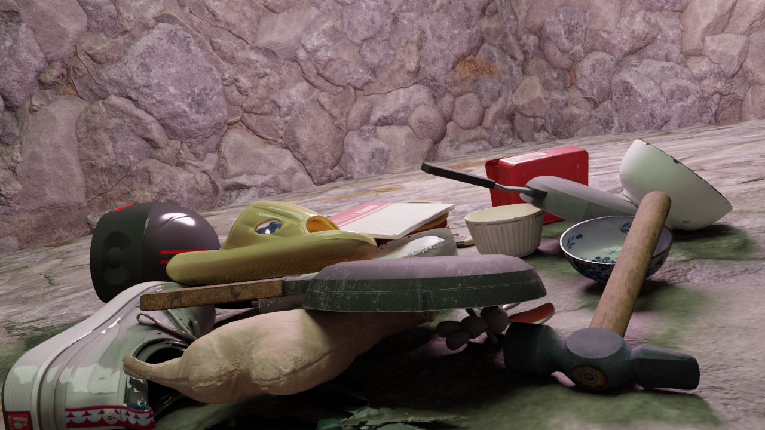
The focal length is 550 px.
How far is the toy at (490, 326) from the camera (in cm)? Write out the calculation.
Opposite edges: (436, 333), (554, 312)
Actual span across the line of sight ≈ 11.3 cm
Span in pixels = √((554 − 436)² + (333 − 312)²) = 120 px
Depth = focal length × actual span / span in pixels = 550 × 11.3 / 120 = 51.8 cm
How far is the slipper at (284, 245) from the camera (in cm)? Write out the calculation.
Opposite edges: (165, 268), (376, 244)
Actual span across the line of sight ≈ 23.6 cm
Span in pixels = √((376 − 165)² + (268 − 244)²) = 212 px
Depth = focal length × actual span / span in pixels = 550 × 23.6 / 212 = 61.2 cm
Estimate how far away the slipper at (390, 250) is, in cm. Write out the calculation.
Opposite edges: (256, 304), (454, 237)
Actual span across the line of sight ≈ 24.9 cm
Span in pixels = √((454 − 256)² + (304 − 237)²) = 209 px
Depth = focal length × actual span / span in pixels = 550 × 24.9 / 209 = 65.5 cm
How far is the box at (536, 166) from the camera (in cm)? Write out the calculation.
Opposite edges: (486, 175), (588, 175)
Actual span across the line of sight ≈ 18.2 cm
Span in pixels = 588 − 486 = 102 px
Depth = focal length × actual span / span in pixels = 550 × 18.2 / 102 = 98.1 cm
